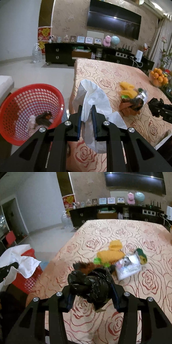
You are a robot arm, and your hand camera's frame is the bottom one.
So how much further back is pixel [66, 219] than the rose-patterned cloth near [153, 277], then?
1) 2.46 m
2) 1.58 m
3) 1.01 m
2) 1.58 m
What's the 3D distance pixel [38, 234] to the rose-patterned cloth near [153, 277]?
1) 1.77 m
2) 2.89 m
2) 2.89 m
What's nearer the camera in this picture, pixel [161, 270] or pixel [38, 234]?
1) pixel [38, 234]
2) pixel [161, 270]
2) pixel [161, 270]
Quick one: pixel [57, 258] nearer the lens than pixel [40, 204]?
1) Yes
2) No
1) Yes
